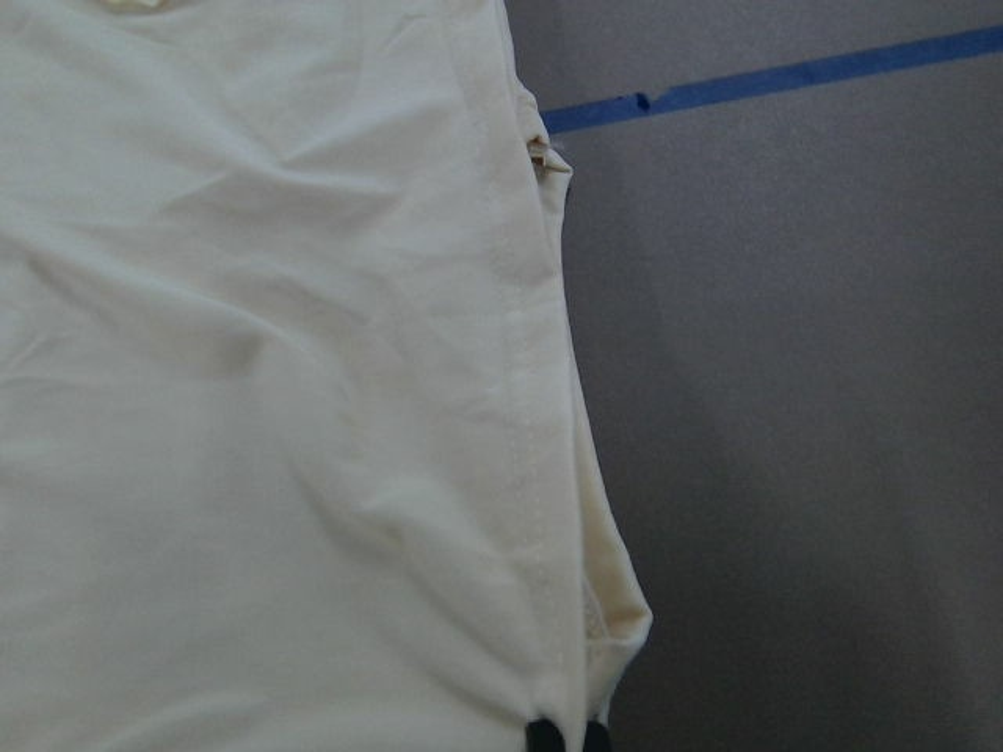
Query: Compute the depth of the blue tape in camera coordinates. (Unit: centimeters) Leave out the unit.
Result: 24.7
